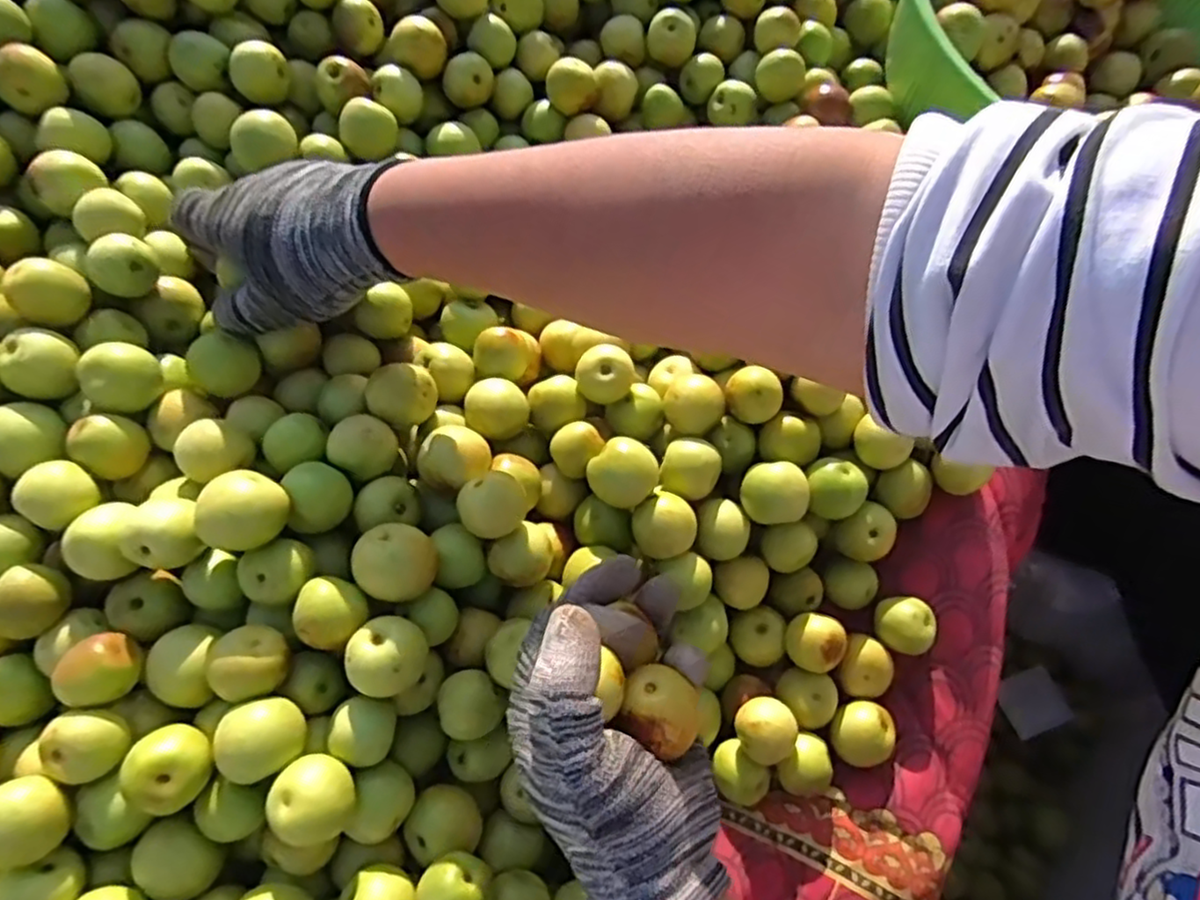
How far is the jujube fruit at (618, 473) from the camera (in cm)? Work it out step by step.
Edges: (648, 447), (599, 499)
Physical size ≈ 3.8 cm
Apparent size = √((648 - 599)² + (499 - 447)²) = 71 px
Focal length ≈ 700 px
Depth = focal length · physical size / apparent size = 700 · 3.8 / 71 = 37.5 cm
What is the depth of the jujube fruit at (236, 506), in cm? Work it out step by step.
Edges: (194, 511), (290, 511)
Physical size ≈ 4.3 cm
Apparent size = 290 - 194 = 96 px
Depth = focal length · physical size / apparent size = 700 · 4.3 / 96 = 31.4 cm
